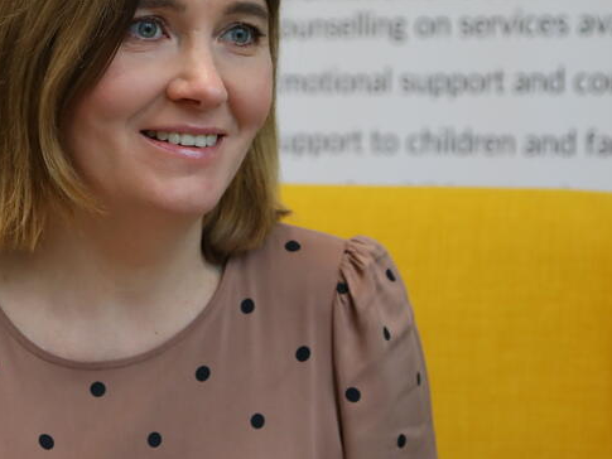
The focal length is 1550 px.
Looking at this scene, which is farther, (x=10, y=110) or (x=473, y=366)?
(x=473, y=366)

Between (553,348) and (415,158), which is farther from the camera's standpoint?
(415,158)

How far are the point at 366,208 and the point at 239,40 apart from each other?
555 millimetres

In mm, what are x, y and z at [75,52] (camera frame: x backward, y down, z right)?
(-1311, -149, -195)

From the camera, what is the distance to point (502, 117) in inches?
105

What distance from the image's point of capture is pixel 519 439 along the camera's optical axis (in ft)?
5.89

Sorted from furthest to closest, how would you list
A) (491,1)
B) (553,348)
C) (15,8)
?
(491,1) > (553,348) > (15,8)

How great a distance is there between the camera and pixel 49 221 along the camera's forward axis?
142 cm

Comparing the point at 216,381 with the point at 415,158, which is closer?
the point at 216,381

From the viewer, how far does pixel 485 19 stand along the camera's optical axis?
2675 millimetres

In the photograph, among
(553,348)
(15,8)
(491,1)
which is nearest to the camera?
(15,8)

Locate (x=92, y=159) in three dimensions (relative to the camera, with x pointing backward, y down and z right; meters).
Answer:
(-1.37, -0.06, -0.19)

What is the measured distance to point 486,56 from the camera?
2674mm

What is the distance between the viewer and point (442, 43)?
8.89 feet

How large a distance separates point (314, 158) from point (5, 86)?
1.50 m

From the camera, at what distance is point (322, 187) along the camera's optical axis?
2.00 meters

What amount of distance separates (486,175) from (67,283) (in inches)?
53.3

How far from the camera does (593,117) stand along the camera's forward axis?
258cm

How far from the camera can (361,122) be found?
278cm

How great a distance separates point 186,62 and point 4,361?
31cm

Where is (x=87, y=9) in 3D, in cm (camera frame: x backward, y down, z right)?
(-131, -19, -18)

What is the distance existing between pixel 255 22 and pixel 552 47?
4.26ft

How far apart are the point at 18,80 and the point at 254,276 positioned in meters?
0.32
